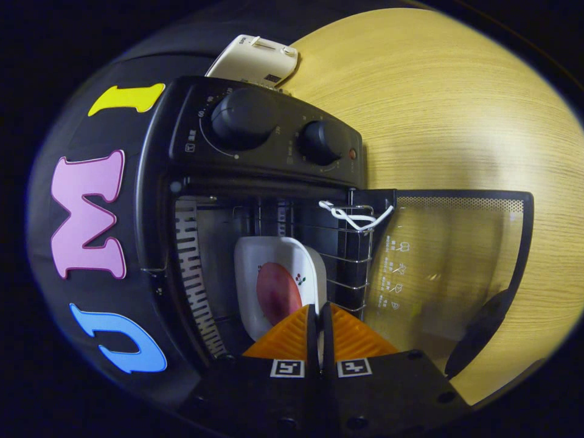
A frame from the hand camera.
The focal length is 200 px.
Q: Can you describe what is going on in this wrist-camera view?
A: A gripper with orange fingertips is reaching into a black toaster oven whose glass door is open, with a white dish holding something reddish inside. The oven sits on a pale wood-grain surface, and large colourful letters are stuck on its black side. A white twisted tie or cord hangs at the wire rack, and a white device lies behind the oven.
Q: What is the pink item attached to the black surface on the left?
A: It is a large decorative letter M.
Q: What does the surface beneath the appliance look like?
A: It is a pale, yellowish surface with a wood-grain pattern.
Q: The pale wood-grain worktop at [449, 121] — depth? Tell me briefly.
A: 11.8 cm or so.
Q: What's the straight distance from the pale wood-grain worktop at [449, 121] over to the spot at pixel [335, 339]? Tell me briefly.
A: Best guess: 22.7 cm.
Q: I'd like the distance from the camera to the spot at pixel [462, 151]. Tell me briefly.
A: Roughly 11.5 cm.
